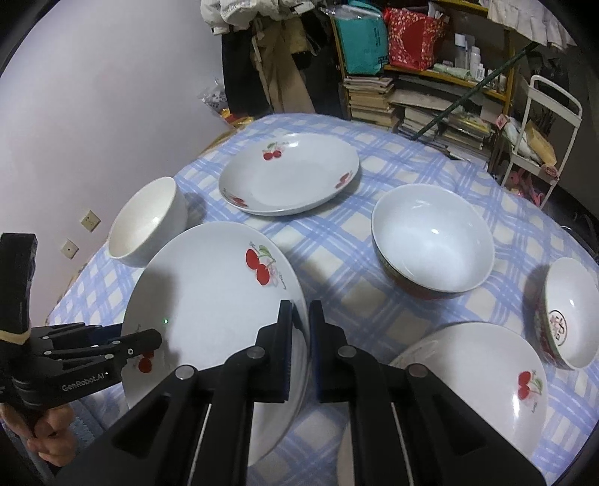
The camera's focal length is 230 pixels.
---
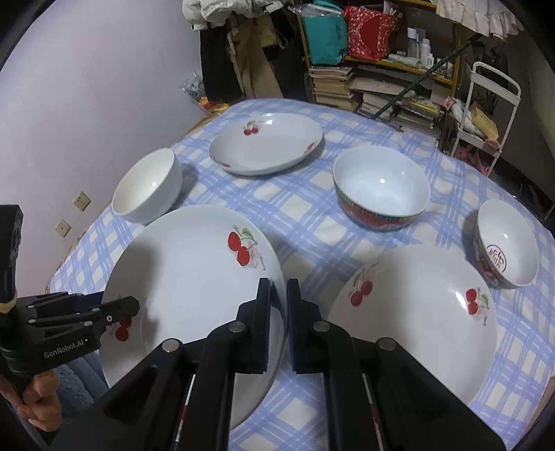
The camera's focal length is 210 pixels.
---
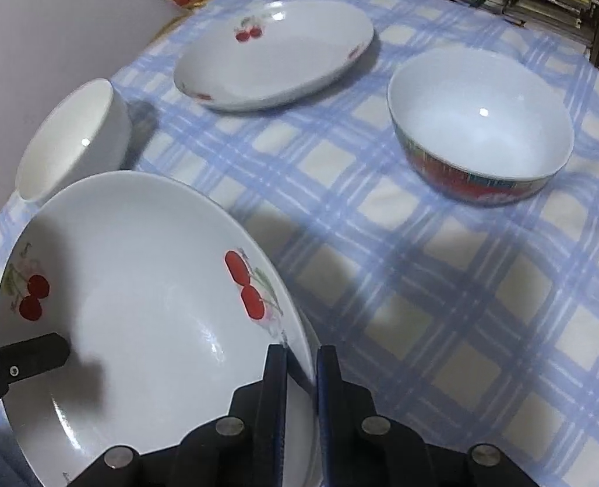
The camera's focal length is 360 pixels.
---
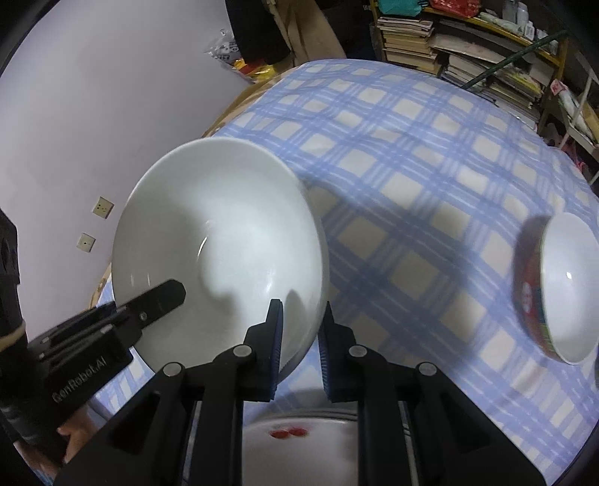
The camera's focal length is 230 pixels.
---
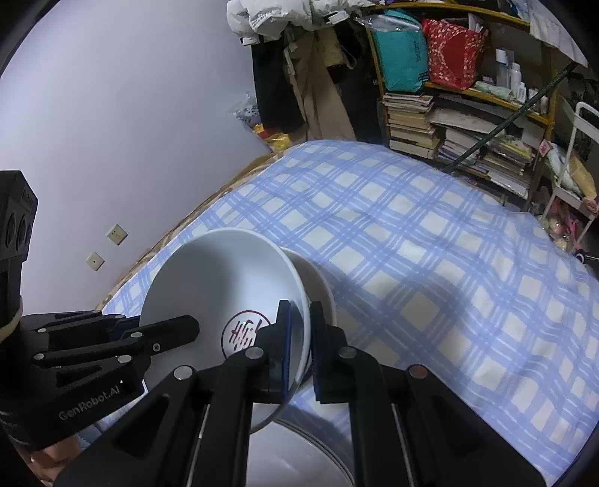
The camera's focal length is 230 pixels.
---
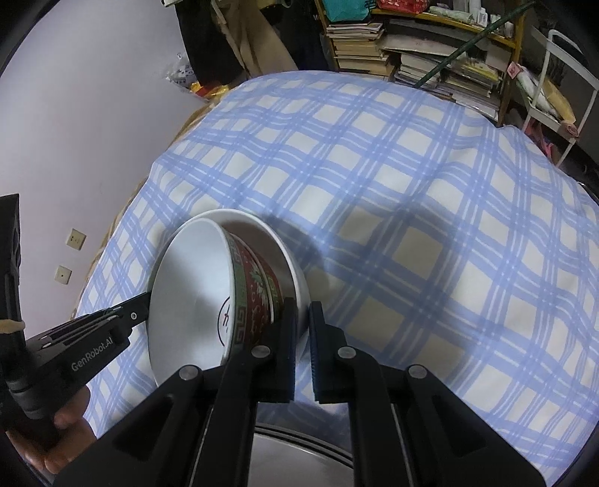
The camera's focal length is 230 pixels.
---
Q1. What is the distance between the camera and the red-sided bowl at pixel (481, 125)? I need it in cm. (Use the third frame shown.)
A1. approx. 21.7 cm

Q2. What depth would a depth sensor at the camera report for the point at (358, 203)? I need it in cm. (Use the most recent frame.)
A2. approx. 17.8 cm

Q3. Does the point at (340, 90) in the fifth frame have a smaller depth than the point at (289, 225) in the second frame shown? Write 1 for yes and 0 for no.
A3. 0

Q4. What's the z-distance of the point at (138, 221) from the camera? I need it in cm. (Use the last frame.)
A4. approx. 27.2 cm

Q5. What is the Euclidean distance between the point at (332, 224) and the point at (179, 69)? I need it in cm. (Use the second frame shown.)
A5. approx. 122.3 cm

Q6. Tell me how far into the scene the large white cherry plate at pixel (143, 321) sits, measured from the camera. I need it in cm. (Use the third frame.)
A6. approx. 15.7 cm

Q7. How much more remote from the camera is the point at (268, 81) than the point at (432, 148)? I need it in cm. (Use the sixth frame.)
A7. approx. 13.5 cm

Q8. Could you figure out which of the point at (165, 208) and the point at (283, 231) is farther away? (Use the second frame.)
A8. the point at (165, 208)

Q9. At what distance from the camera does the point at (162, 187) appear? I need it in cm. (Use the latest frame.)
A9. approx. 27.2 cm

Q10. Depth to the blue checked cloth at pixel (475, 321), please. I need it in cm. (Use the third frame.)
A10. approx. 17.1 cm

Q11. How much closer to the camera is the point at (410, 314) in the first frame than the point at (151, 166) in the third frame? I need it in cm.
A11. 11.2 cm

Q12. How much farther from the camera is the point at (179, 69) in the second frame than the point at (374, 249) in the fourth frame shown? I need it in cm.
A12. 66.9 cm

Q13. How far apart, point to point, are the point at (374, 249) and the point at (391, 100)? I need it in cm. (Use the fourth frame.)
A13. approx. 19.2 cm

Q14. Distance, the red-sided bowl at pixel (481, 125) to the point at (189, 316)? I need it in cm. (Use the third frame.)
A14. approx. 21.8 cm

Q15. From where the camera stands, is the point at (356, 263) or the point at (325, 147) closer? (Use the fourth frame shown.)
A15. the point at (356, 263)

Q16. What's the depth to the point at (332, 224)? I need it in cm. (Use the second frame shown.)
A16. approx. 23.9 cm

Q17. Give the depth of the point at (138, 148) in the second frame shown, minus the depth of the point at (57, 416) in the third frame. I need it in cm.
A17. 79.9 cm

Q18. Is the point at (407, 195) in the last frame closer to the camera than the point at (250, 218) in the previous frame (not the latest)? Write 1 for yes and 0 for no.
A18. 1

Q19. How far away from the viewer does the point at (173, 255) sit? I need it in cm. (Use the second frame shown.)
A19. approx. 18.1 cm

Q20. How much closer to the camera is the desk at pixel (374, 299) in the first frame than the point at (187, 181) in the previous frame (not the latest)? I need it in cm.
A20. 83.4 cm

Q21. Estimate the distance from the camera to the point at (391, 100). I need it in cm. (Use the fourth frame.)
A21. approx. 21.8 cm

